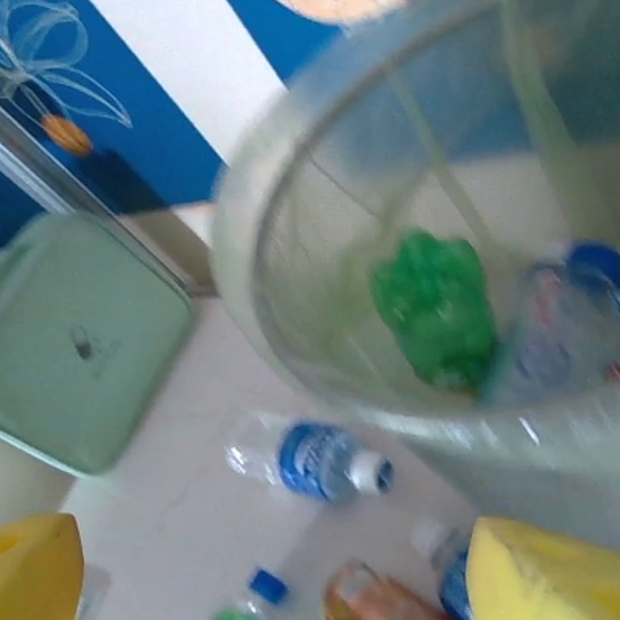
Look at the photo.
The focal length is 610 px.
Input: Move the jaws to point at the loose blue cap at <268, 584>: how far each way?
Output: 0.2 centimetres to the left; 33.3 centimetres down
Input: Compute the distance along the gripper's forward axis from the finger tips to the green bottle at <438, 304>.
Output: About 23.2 centimetres
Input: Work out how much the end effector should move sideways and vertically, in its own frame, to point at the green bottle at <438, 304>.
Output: 8.9 centimetres to the right; 6.5 centimetres down
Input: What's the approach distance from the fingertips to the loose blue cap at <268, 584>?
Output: About 27.6 centimetres
